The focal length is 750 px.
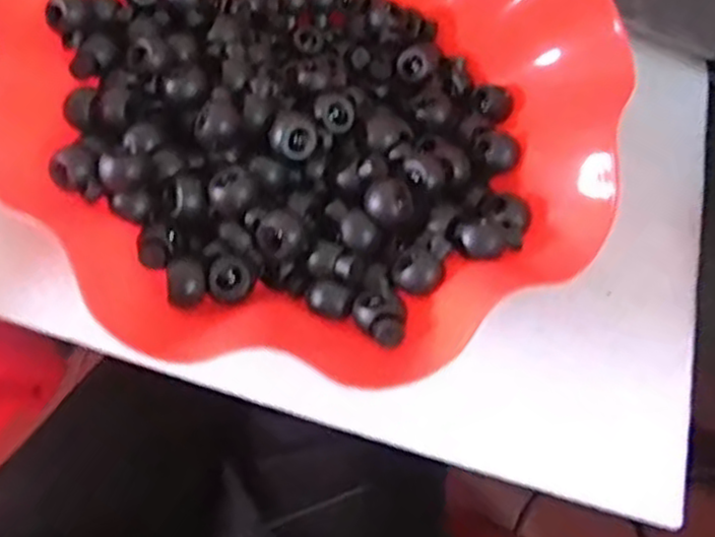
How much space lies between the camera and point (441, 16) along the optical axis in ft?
1.082

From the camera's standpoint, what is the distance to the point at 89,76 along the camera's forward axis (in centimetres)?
26.9

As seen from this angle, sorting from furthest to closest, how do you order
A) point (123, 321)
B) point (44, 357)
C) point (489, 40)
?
point (44, 357) > point (489, 40) > point (123, 321)

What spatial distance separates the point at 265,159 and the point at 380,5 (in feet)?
0.316

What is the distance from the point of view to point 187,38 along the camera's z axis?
286 mm

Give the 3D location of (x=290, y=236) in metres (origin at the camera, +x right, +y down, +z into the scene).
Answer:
(-0.023, -0.012, 0.255)

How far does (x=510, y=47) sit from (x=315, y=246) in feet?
0.411

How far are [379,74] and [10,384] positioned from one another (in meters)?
0.651

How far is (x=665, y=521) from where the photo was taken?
284 millimetres

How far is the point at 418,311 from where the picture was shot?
0.836 feet

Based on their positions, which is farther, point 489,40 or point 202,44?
point 489,40

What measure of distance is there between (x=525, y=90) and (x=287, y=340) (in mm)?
144

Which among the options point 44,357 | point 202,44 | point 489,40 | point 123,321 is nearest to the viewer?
point 123,321

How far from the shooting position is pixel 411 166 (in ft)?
0.898

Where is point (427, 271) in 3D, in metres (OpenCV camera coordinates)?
(0.022, 0.000, 0.256)

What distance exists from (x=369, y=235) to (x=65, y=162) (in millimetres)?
110

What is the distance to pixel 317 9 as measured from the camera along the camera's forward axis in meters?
0.327

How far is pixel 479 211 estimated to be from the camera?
27.8 centimetres

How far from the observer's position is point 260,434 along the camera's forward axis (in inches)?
19.36

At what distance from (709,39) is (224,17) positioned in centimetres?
22.0

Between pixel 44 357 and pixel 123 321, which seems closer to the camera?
pixel 123 321

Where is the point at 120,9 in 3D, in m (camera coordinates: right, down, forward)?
(-0.094, -0.102, 0.278)
